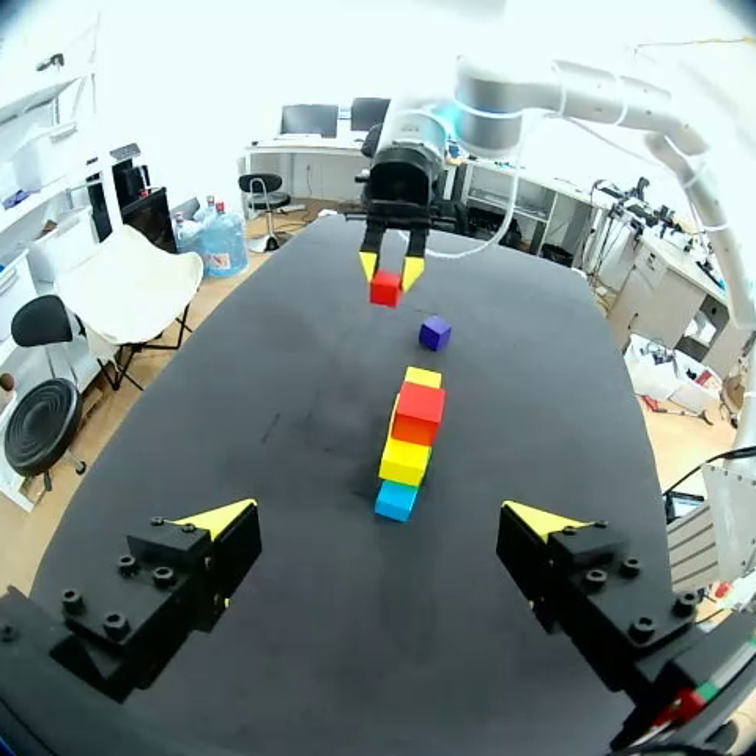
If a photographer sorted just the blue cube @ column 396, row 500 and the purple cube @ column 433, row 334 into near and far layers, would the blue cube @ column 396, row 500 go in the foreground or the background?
the foreground
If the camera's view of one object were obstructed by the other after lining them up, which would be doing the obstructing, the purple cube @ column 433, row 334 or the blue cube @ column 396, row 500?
the blue cube
